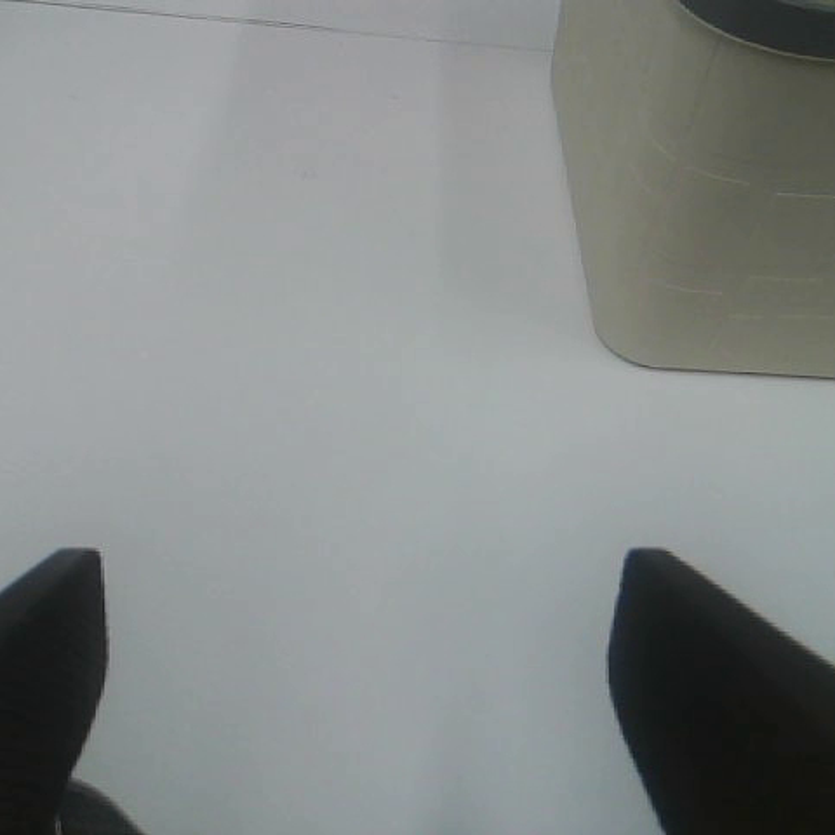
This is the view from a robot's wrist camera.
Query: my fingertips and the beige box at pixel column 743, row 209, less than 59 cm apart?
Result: yes
